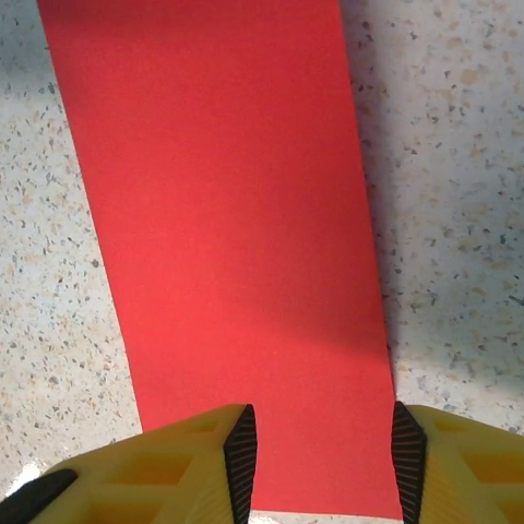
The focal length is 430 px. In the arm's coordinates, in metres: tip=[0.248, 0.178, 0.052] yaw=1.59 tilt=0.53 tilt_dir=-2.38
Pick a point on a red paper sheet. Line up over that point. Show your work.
Red paper sheet: pixel (211, 115)
Going straight down, the gripper lands at: (375, 366)
Error right in the picture ≈ -0.050 m
Error up in the picture ≈ 0.080 m
Picture right, in the arm's axes = (cos(yaw), sin(yaw)) = (cos(1.59), sin(1.59)) = (-0.019, 1.000)
Picture up, in the arm's axes = (-sin(yaw), cos(yaw)) = (-1.000, -0.019)
Move = error right × picture right + error up × picture up = -0.050 × (-0.019, 1.000) + 0.080 × (-1.000, -0.019) = (-0.079, -0.052) m
New position = tip + move = (0.248, 0.178) + (-0.079, -0.052) = (0.169, 0.126) m
Length of the move = √((-0.079)² + (-0.052)²) = 0.095 m
Lined up already (within 0.02 m)? 0.095 ≥ 0.02, so no
